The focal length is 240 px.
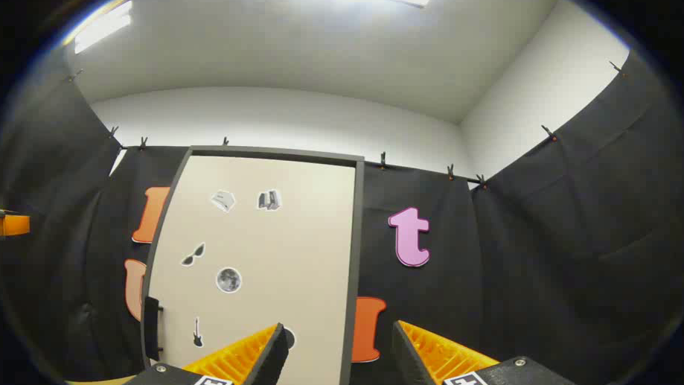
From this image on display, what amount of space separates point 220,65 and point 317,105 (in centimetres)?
93.5

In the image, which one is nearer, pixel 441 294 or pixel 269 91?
pixel 441 294

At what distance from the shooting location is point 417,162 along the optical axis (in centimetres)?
164.8

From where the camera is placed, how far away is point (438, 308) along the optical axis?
68.1 cm

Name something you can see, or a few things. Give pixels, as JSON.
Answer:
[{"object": "dark handle", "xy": [152, 329]}, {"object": "tall cabinet", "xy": [254, 299]}]

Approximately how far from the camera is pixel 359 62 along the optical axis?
1540 millimetres

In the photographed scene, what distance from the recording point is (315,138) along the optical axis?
168.1 cm

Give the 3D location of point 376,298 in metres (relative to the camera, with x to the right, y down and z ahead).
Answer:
(0.112, 0.372, 0.675)

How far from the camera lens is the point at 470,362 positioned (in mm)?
68

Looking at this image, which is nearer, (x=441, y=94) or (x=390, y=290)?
(x=390, y=290)

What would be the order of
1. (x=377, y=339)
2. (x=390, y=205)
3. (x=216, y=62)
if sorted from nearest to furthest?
(x=377, y=339), (x=390, y=205), (x=216, y=62)

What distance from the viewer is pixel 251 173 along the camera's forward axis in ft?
1.53

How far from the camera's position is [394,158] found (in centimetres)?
164.4

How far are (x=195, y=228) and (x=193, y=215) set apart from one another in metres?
0.03

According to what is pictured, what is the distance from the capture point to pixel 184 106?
64.20 inches

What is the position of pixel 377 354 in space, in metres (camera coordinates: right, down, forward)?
(0.112, 0.549, 0.560)

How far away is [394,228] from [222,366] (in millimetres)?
795

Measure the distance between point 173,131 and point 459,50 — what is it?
7.293 feet
